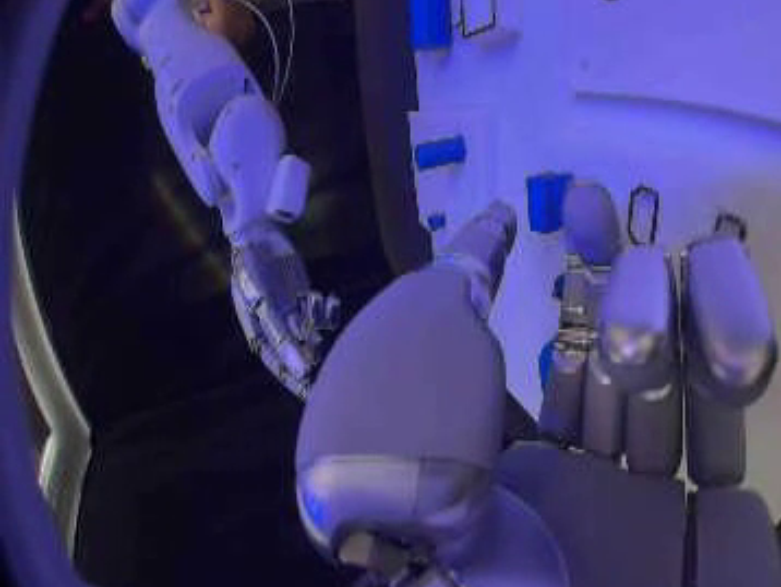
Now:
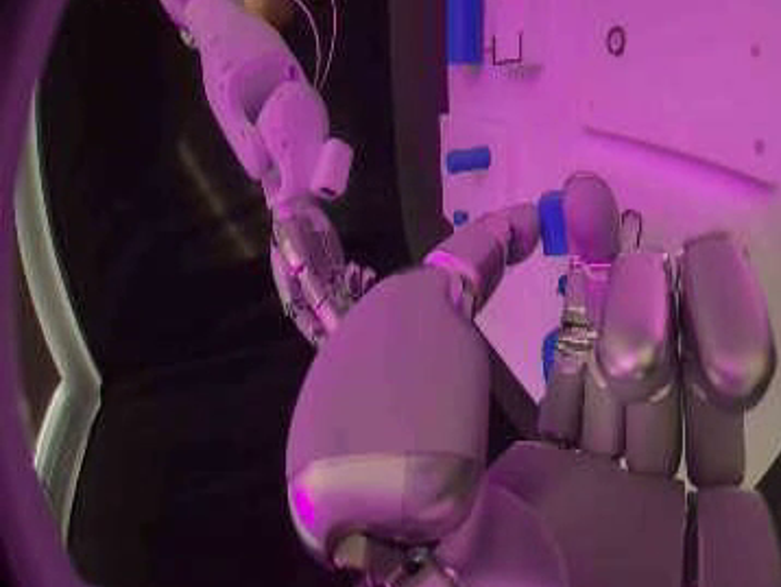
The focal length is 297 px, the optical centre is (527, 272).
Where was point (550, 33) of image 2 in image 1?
out of view
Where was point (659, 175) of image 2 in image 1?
[677, 138]
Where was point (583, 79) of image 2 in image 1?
[572, 36]
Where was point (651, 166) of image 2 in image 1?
[665, 129]
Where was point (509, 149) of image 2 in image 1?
[487, 135]
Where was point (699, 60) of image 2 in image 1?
out of view
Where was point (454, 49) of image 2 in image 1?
[420, 32]
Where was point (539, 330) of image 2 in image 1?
[536, 339]
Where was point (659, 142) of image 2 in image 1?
[676, 97]
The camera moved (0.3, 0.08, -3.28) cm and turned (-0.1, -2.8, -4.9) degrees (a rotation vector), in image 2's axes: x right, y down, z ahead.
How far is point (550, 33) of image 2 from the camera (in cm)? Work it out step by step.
Same point in image 1: out of view, so can't triangulate
Depth by eye ≈ 16.8 cm
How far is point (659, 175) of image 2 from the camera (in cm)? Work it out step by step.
Same point in image 1: (677, 138)
Lens distortion: too large to triangulate
Depth by eye ≈ 13.4 cm
